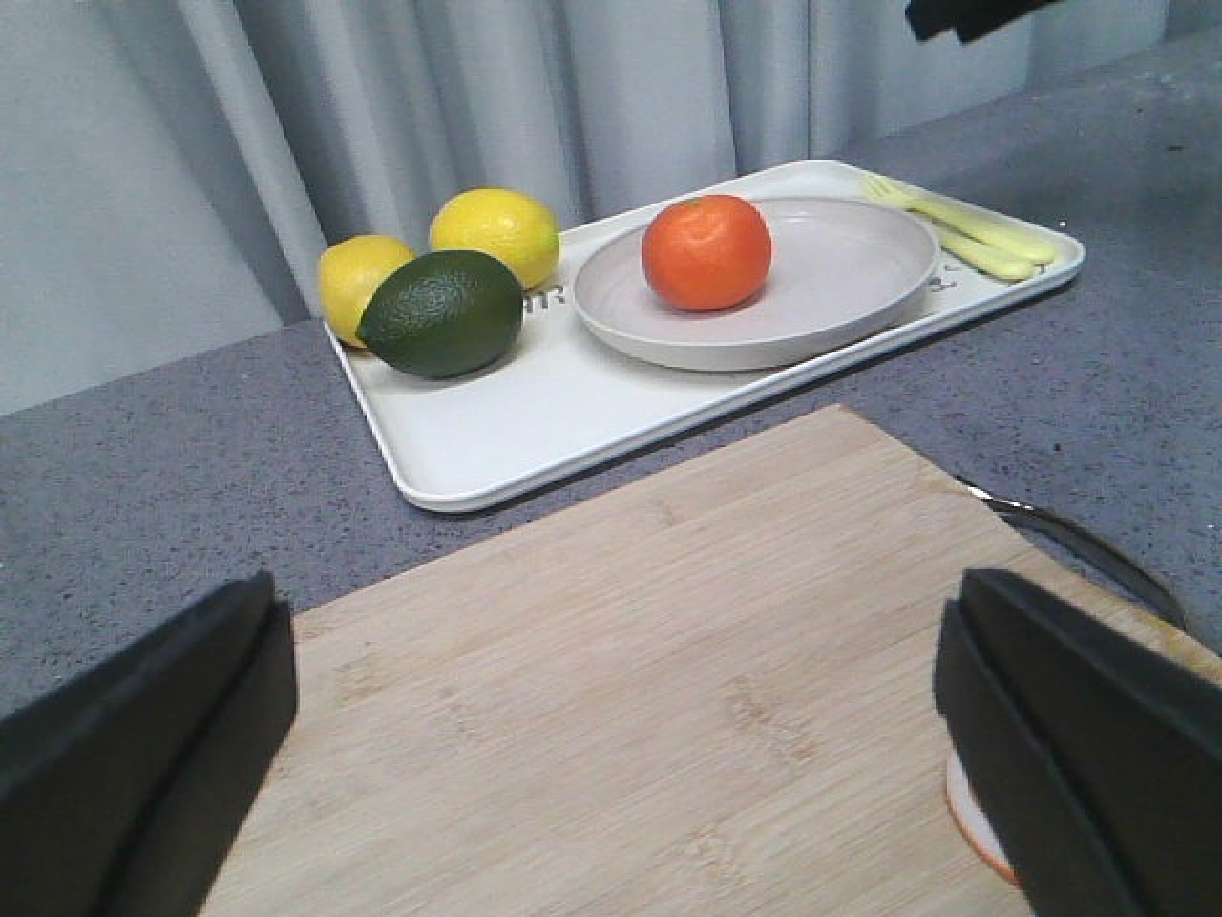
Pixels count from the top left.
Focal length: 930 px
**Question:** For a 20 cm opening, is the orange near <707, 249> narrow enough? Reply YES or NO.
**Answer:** YES.

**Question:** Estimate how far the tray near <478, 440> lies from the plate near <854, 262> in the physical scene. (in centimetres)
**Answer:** 25.0 cm.

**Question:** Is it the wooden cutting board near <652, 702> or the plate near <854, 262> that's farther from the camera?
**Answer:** The plate.

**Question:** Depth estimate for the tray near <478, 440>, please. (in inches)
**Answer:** 17.5 in.

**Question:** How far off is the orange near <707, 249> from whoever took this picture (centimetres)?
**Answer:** 48.4 cm.

